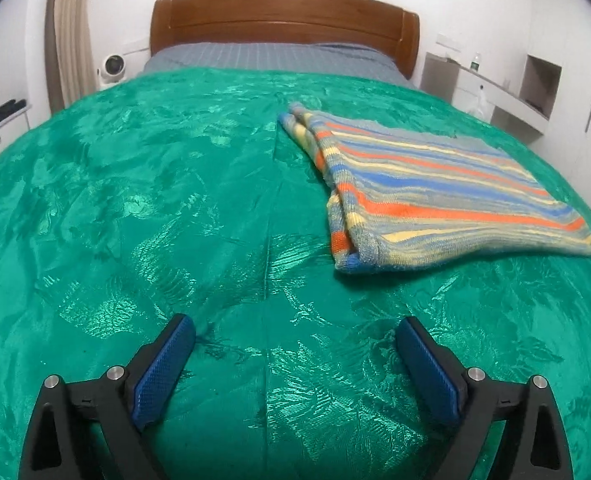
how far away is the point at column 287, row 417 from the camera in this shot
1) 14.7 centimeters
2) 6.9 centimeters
2) 6.9 centimeters
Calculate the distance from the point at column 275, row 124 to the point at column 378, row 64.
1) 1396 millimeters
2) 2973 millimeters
1) 1396 millimeters
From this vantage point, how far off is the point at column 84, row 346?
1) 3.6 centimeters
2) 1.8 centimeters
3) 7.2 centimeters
3) 7.2 centimeters
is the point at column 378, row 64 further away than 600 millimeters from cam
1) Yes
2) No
1) Yes
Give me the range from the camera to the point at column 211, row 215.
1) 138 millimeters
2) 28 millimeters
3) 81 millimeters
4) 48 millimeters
1) 138 millimeters
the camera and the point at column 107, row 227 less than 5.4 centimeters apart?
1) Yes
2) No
2) No
